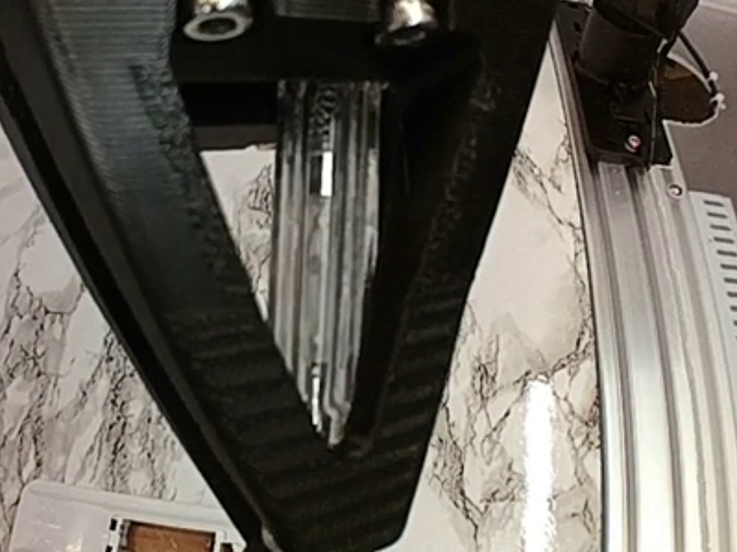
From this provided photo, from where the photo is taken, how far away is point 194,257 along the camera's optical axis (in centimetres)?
5.6

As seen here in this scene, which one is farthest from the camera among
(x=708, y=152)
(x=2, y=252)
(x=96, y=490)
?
(x=708, y=152)

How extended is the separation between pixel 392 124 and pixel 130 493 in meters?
0.28

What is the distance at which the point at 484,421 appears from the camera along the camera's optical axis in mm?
324

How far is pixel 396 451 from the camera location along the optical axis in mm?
71

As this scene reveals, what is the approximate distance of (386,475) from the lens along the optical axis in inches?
2.80

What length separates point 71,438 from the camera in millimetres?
302

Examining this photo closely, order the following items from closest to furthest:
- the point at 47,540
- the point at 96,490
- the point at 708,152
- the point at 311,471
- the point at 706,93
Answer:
the point at 311,471, the point at 47,540, the point at 96,490, the point at 708,152, the point at 706,93

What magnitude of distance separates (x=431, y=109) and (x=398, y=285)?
22 millimetres

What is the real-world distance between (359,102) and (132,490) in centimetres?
27.9

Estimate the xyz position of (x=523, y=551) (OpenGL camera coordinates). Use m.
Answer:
(0.080, -0.138, -0.288)

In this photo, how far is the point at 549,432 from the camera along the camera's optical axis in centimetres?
32.1

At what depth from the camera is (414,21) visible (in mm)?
62

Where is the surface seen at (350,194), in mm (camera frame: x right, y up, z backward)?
(-2, 10, -77)

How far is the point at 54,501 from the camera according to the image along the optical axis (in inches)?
10.45

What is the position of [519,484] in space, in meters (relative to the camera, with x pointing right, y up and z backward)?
(0.079, -0.108, -0.306)

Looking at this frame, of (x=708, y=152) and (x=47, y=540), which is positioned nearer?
(x=47, y=540)

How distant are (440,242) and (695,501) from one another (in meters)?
0.31

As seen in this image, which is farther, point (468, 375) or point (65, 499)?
point (468, 375)

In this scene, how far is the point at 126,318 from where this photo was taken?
0.07 meters

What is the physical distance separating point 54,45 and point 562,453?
1.054 ft

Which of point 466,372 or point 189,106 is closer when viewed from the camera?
point 189,106
